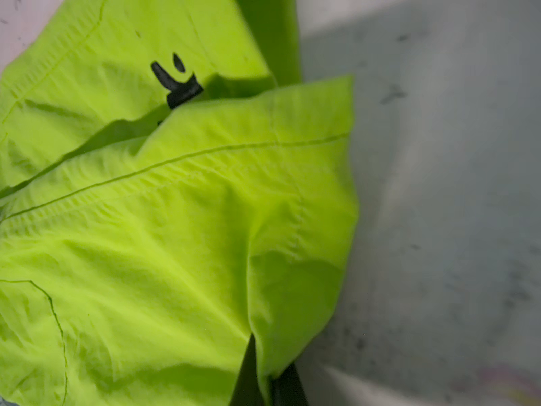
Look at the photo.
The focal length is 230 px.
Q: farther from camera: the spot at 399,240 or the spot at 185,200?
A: the spot at 185,200
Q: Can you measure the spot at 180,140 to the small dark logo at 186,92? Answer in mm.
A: around 19mm
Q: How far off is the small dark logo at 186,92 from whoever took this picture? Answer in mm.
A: around 96mm
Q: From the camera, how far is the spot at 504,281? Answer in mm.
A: around 62mm
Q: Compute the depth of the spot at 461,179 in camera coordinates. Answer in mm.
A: around 62mm
